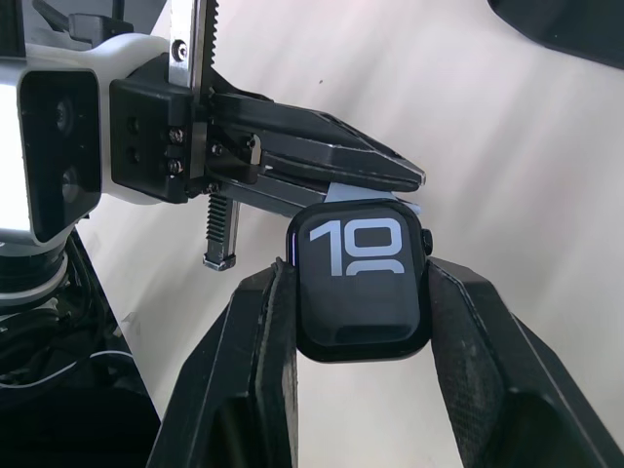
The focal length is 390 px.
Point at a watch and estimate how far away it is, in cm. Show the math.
Location: (360, 281)
Opposite edges: (357, 199), (359, 361)
Size in the image = sqrt((359 - 357)**2 + (361 - 199)**2) = 162 px
Physical size ~ 4.2 cm
Distance from the camera = focal length * physical size / size in the image = 390 * 4.2 / 162 = 10.1 cm
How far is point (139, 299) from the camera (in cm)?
36.2
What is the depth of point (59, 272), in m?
0.252
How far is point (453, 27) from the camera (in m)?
0.224
